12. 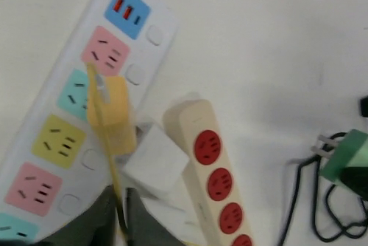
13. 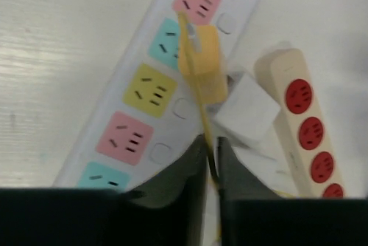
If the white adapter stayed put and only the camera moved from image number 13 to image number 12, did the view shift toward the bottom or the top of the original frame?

The top

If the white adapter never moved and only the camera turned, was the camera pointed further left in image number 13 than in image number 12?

Yes

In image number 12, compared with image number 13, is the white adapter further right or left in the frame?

Left

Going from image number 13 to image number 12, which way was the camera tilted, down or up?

Up

